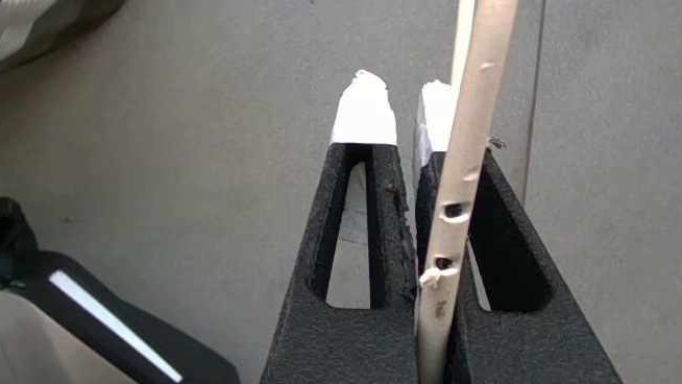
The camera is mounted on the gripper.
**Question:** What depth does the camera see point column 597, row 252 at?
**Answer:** About 72.0 cm

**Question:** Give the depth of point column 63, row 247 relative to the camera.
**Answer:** About 68.5 cm

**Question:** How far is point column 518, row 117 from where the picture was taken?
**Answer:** About 67.7 cm

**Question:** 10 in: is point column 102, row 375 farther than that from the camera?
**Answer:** Yep

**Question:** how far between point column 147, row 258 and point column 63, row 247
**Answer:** About 8.3 cm

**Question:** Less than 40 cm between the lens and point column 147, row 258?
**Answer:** Nope

